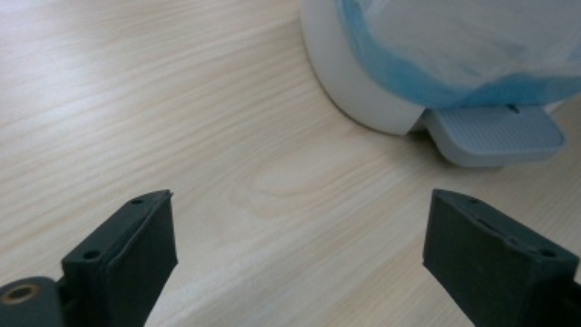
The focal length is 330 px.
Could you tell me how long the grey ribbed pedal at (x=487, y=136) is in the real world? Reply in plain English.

Maybe 2.7 in.

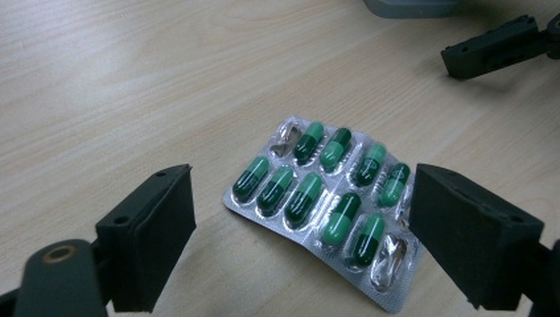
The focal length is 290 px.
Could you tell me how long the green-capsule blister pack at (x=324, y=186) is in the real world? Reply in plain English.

Maybe 3.1 in.

